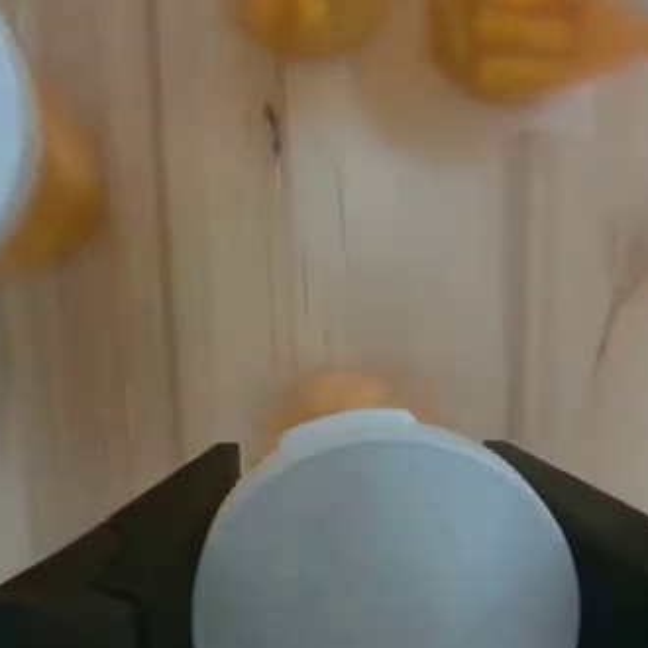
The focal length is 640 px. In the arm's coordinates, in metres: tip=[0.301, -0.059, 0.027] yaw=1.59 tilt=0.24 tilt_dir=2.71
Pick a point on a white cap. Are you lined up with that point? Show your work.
White cap: pixel (387, 582)
Where the gripper would land: (361, 464)
Error right in the picture: about -0.004 m
Error up in the picture: about -0.002 m
Picture right, in the arm's axes = (cos(yaw), sin(yaw)) = (cos(1.59), sin(1.59)) = (-0.019, 1.000)
Picture up, in the arm's axes = (-sin(yaw), cos(yaw)) = (-1.000, -0.019)
Move = error right * picture right + error up * picture up = -0.004 * (-0.019, 1.000) + (-0.002) * (-1.000, -0.019) = (0.002, -0.004) m
Target = tip + move = (0.301, -0.059) + (0.002, -0.004) = (0.303, -0.063) m
Distance to move = sqrt(0.002^2 + (-0.004)^2) = 0.004 m
Lined up (within 0.02 m)? 0.004 < 0.02, so yes
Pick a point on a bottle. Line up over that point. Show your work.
Bottle: pixel (519, 48)
Where the gripper would land: (361, 464)
Error right in the picture: about 0.036 m
Error up in the picture: about 0.077 m
Picture right, in the arm's axes = (cos(yaw), sin(yaw)) = (cos(1.59), sin(1.59)) = (-0.019, 1.000)
Picture up, in the arm's axes = (-sin(yaw), cos(yaw)) = (-1.000, -0.019)
Move = error right * picture right + error up * picture up = 0.036 * (-0.019, 1.000) + 0.077 * (-1.000, -0.019) = (-0.078, 0.035) m
Target = tip + move = (0.301, -0.059) + (-0.078, 0.035) = (0.223, -0.024) m
Distance to move = sqrt((-0.078)^2 + 0.035^2) = 0.085 m
Lined up to begin with (within 0.02 m)? 0.085 >= 0.02, so no
